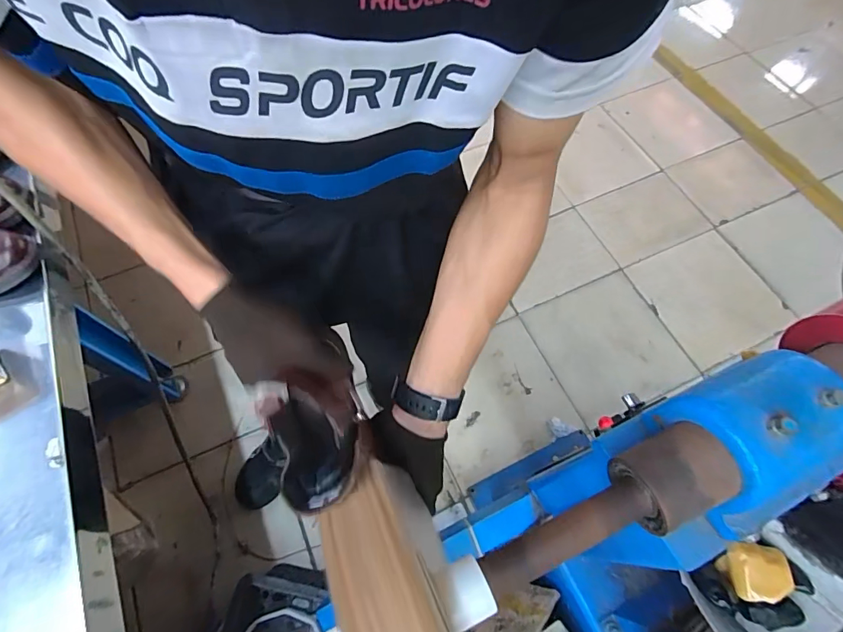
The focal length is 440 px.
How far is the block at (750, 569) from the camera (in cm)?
51.3
